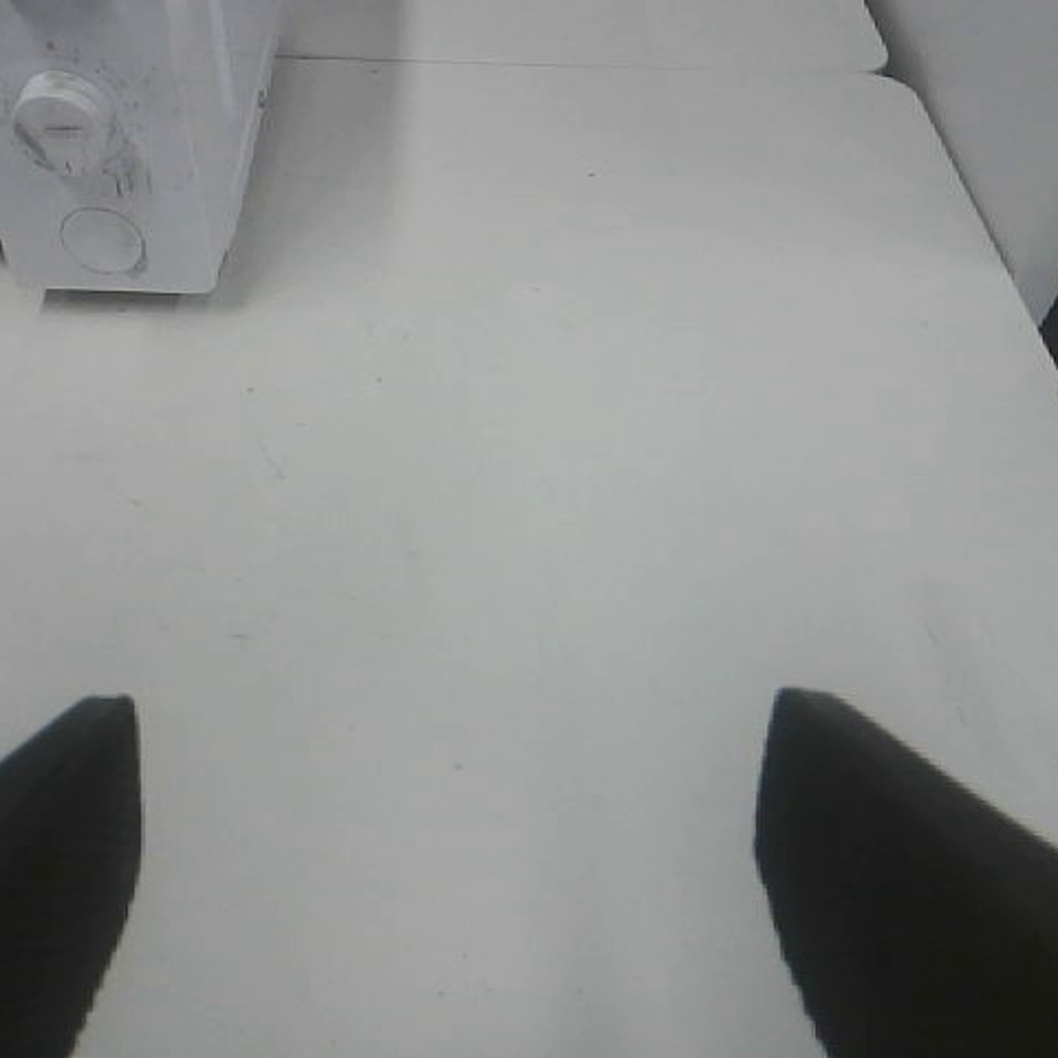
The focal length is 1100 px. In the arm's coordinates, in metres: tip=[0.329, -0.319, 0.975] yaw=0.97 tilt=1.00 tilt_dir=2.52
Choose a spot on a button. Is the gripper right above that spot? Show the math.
Button: at (102, 241)
Where the gripper would land: below the image
Error right in the image ~ -0.139 m
Error up in the image ~ 0.336 m
Image right, in the arm's axes = (cos(yaw), sin(yaw)) = (cos(0.97), sin(0.97)) = (0.565, 0.825)
Image up, in the arm's axes = (-sin(yaw), cos(yaw)) = (-0.825, 0.565)
Move = error right * image right + error up * image up = -0.139 * (0.565, 0.825) + 0.336 * (-0.825, 0.565) = (-0.356, 0.075) m
Target = tip + move = (0.329, -0.319) + (-0.356, 0.075) = (-0.027, -0.244) m
Distance to move = sqrt((-0.356)**2 + 0.075**2) = 0.364 m
Lined up (within 0.02 m)? 0.364 >= 0.02, so no
